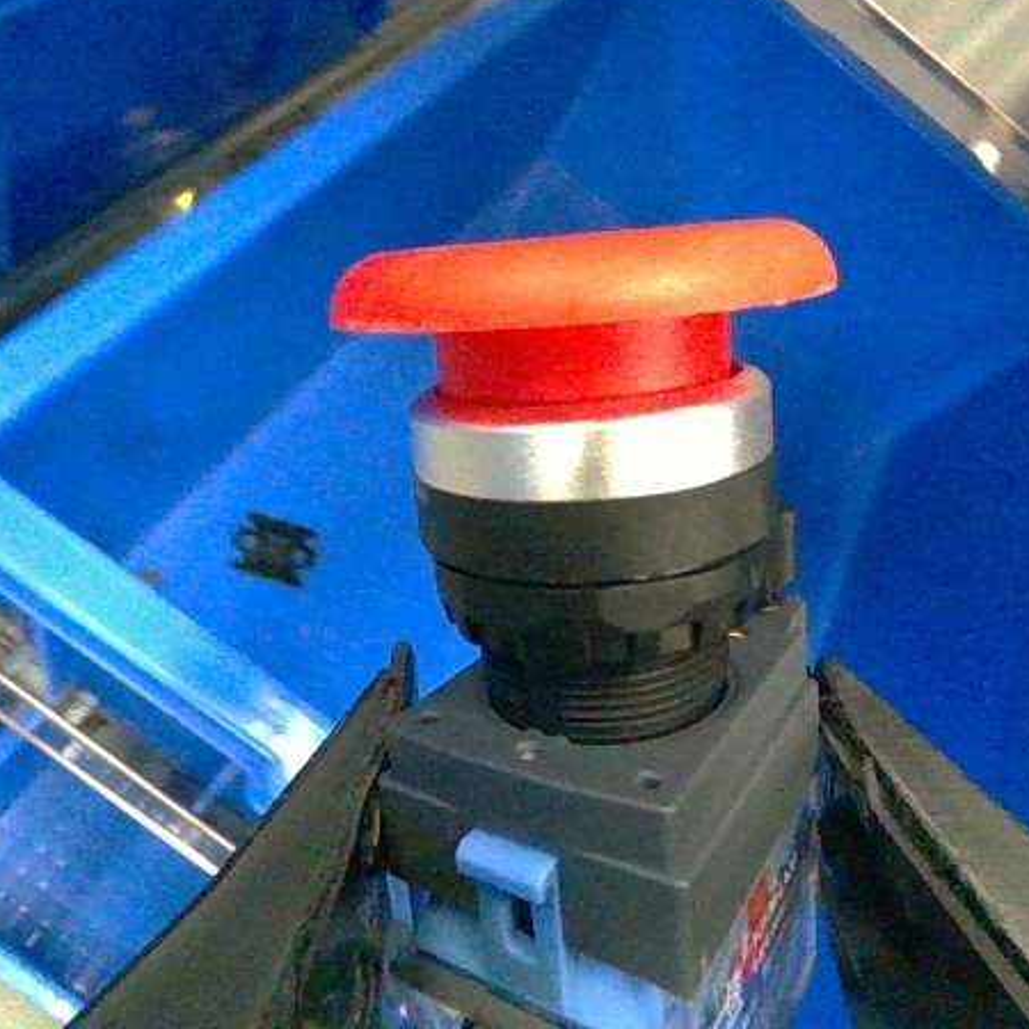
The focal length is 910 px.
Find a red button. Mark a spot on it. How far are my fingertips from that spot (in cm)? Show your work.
Where the fingertips would meet: pixel (601, 695), depth ≈ 10.0 cm
Red button: pixel (586, 300), depth ≈ 6.4 cm
Forward = object depth − fingertip depth = 6.4 − 10.0 = -3.6 cm
Right of the fingertips ≈ -0.4 cm
Down from the fingertips ≈ -3.6 cm
Straight-line distance = √(forward² + right² + down²) = √((-3.6)² + (-0.4)² + (-3.6)²) = 5.1 cm
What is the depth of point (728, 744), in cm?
7.4
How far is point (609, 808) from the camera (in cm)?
6.8
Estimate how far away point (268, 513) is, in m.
0.396
